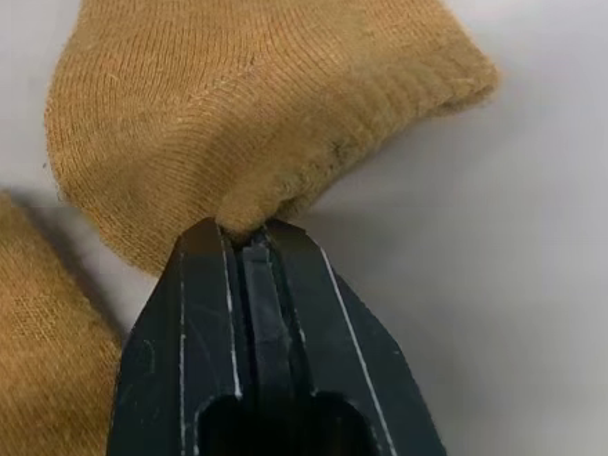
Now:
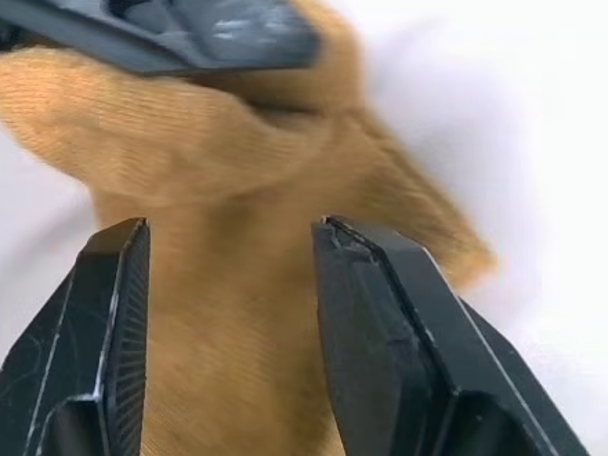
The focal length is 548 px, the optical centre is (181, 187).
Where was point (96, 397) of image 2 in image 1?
on the gripper
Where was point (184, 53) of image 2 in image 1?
moved
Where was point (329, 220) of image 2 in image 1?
on the gripper
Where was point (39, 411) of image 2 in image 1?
on the gripper
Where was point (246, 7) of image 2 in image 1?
moved
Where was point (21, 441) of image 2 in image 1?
on the gripper
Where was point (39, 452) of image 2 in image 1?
on the gripper
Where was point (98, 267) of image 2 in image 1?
on the gripper
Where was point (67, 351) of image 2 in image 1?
on the gripper
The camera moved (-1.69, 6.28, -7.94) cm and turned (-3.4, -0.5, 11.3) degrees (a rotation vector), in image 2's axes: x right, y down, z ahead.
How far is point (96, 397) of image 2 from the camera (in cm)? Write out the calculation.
Same point in image 1: it moves with the camera, so can't triangulate
Estimated depth ≈ 5.8 cm
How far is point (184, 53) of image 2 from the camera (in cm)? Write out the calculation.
Same point in image 1: it moved, so can't triangulate
Estimated depth ≈ 9.1 cm
